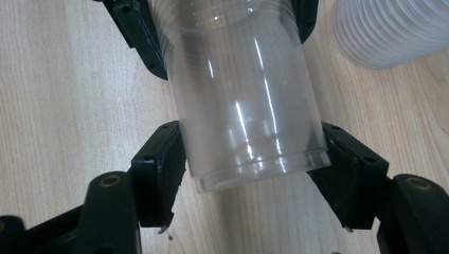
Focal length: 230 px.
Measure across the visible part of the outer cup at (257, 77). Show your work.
True span ~ 5.3 cm
Opposite edges: (175, 98), (305, 66)
Span in the image = sqrt((305 - 175)**2 + (98 - 66)**2) = 134 px
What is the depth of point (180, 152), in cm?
9.5
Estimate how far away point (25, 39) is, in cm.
15.7
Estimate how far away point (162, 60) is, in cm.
10.6
